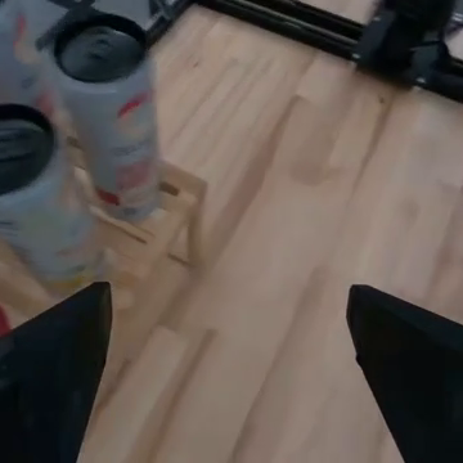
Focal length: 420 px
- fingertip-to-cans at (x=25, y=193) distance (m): 0.130
